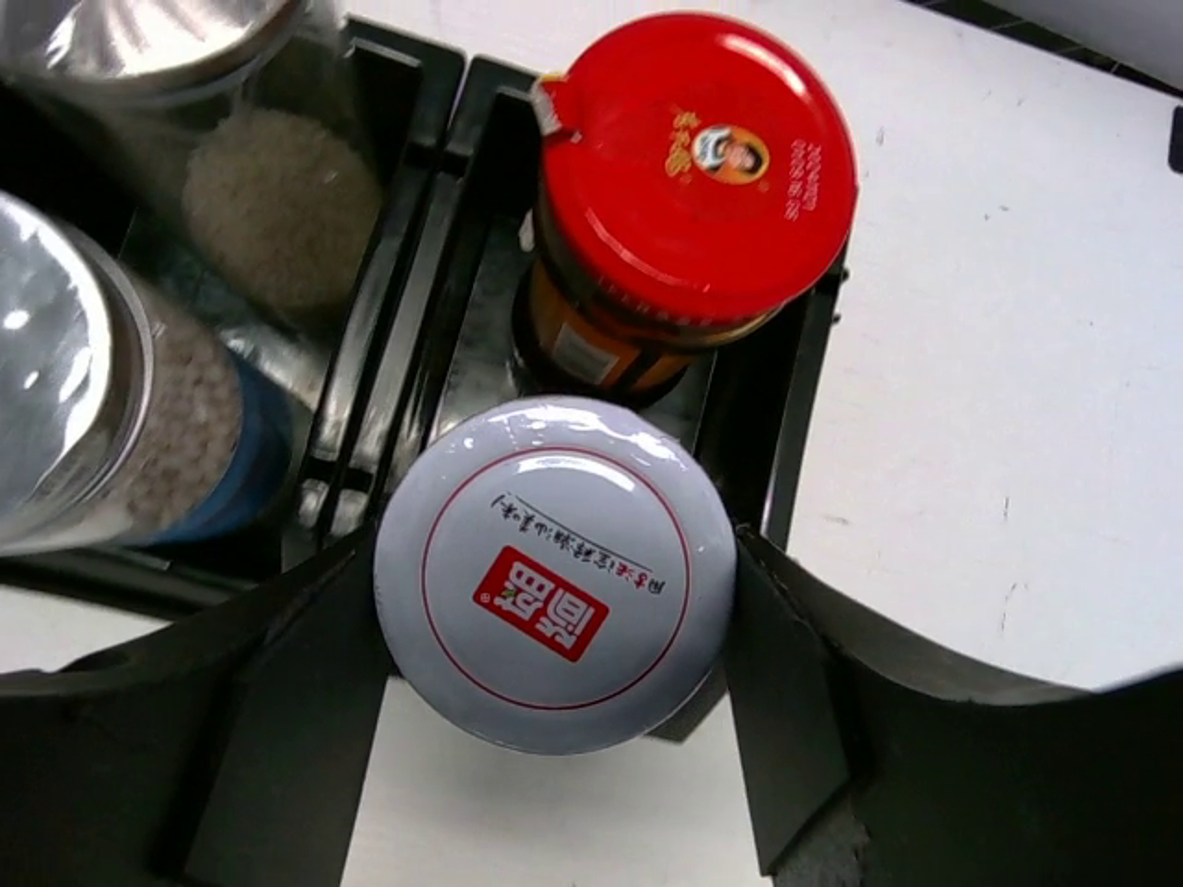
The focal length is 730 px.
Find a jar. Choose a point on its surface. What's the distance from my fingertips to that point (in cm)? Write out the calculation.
Where the fingertips would meet: at (561, 535), depth ≈ 14.9 cm
Jar: at (695, 207), depth ≈ 13.5 cm
Forward = object depth − fingertip depth = 13.5 − 14.9 = -1.4 cm
Right of the fingertips ≈ 2.6 cm
Down from the fingertips ≈ -6.3 cm
Total distance = √(forward² + right² + down²) = √((-1.4)² + 2.6² + (-6.3)²) = 7.0 cm
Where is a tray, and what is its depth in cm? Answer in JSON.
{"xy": [409, 74], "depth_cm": 19.7}
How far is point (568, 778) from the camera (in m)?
0.26
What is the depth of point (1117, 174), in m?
0.33
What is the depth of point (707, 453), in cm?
26.0
